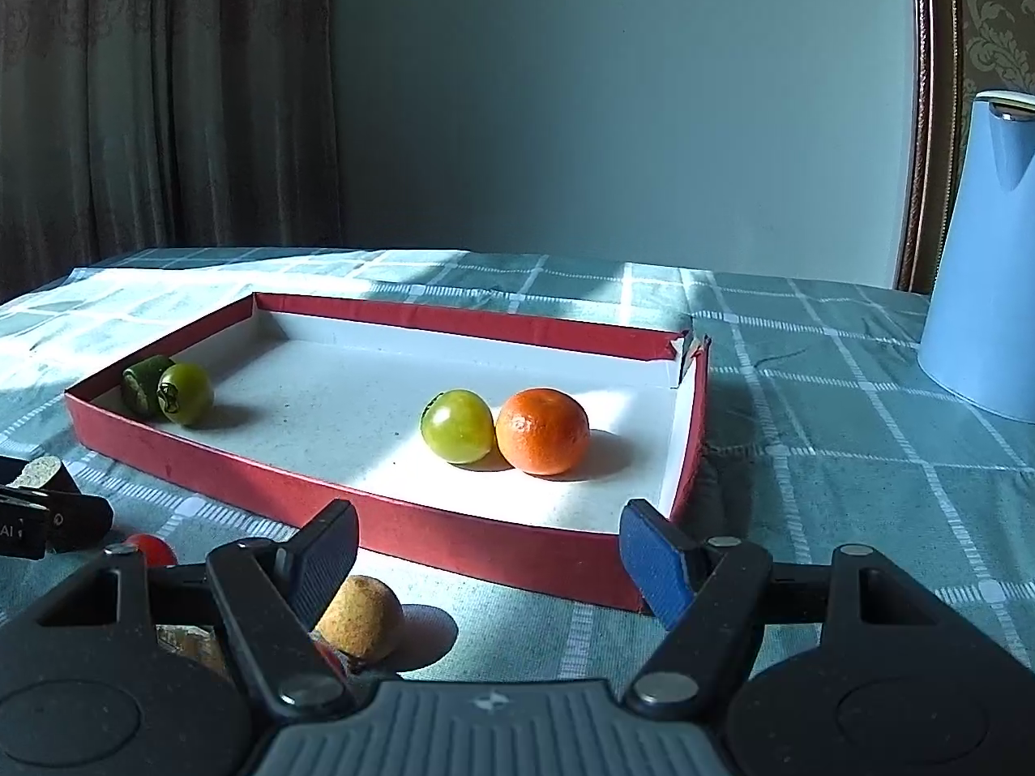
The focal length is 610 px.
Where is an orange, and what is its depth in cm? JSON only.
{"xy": [543, 427], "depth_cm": 26.7}
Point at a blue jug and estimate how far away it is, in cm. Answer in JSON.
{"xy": [1007, 328], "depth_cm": 31.0}
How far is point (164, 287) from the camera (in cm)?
57.0
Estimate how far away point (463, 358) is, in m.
0.389
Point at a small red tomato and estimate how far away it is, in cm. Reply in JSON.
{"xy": [156, 544], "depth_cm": 19.9}
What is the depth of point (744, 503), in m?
0.251
